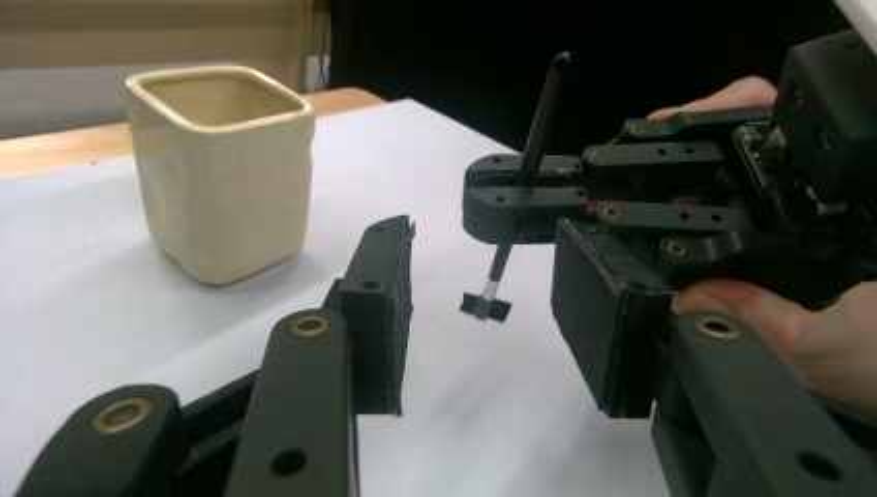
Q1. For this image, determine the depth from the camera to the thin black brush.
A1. 15.1cm

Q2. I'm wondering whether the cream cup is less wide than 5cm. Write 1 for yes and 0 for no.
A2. 0

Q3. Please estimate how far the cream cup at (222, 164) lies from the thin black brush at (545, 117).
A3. 16.4cm

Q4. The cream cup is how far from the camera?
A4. 22.7cm

